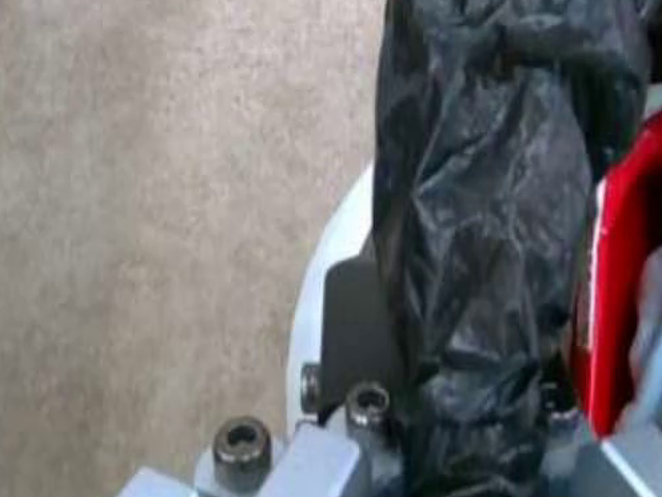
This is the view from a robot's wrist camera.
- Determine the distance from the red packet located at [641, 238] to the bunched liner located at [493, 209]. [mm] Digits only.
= 97
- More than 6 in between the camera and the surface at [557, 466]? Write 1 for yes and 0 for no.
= 0
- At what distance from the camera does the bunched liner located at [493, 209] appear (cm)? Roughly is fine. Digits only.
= 10
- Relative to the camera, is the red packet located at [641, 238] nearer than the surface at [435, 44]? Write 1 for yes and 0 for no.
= 0
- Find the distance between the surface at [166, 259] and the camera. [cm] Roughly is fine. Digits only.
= 53
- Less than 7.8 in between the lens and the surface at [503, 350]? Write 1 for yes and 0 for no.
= 1
